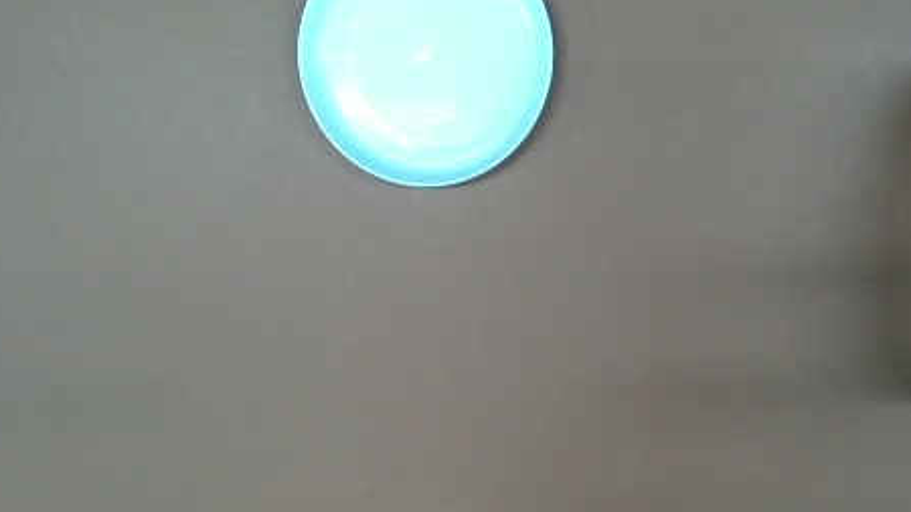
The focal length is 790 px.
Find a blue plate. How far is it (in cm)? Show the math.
Pixel: (426, 51)
Endpoints: (298, 53), (553, 53)
Span in pixels = 553 − 298 = 255 px
Real span ≈ 18.6 cm
Depth = focal length × real span / span in pixels = 790 × 18.6 / 255 = 57.6 cm
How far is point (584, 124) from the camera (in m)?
0.585
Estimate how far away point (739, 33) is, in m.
0.567
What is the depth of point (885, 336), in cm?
60.4
